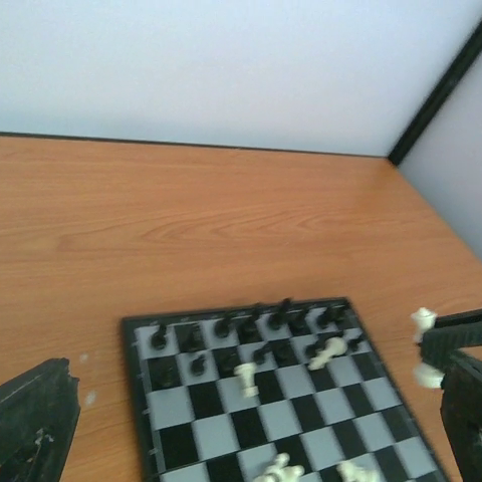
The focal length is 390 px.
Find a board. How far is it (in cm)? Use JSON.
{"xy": [198, 427], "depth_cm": 32.9}
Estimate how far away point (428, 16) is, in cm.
68.4
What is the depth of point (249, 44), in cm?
59.7
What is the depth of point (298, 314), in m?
0.440
